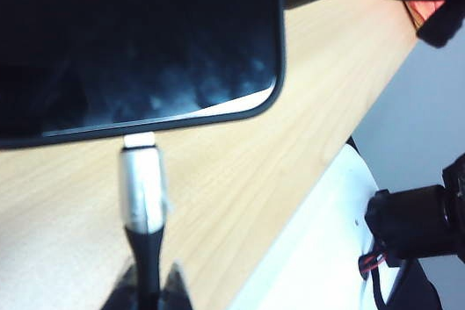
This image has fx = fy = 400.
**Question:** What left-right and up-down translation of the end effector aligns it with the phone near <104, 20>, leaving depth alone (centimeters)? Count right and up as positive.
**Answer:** [-0.8, 5.8]

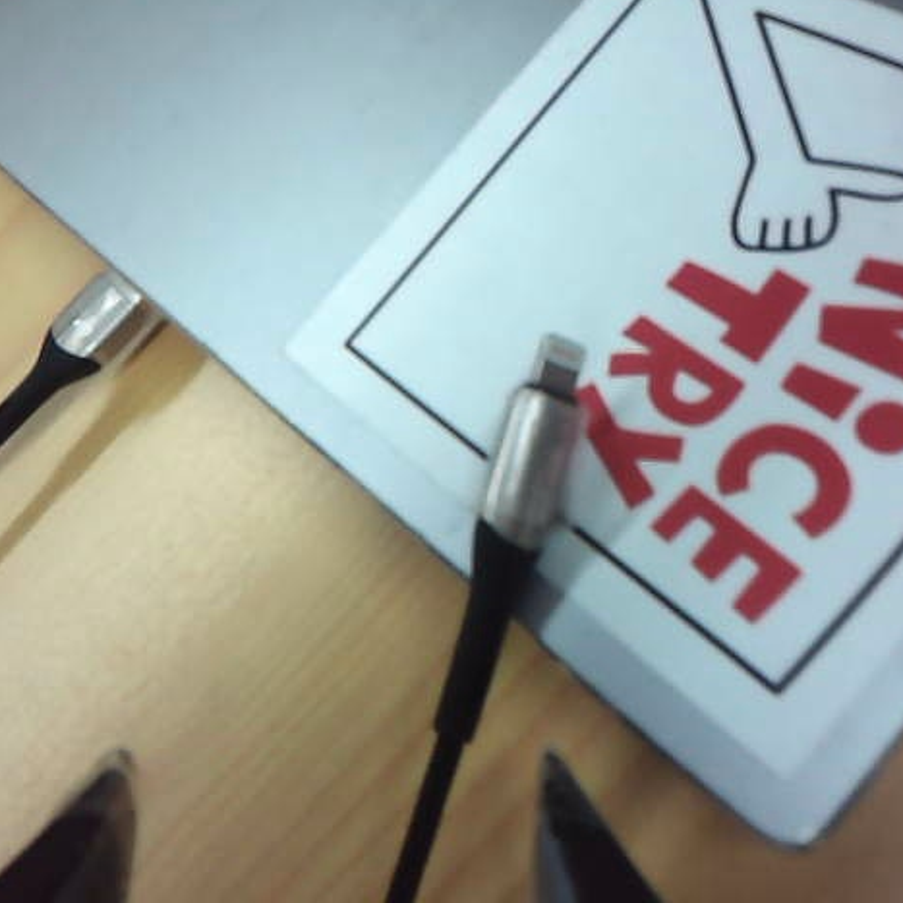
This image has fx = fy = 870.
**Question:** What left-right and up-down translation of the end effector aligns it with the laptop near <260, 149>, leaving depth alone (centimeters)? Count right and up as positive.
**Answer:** [-1.8, 4.9]

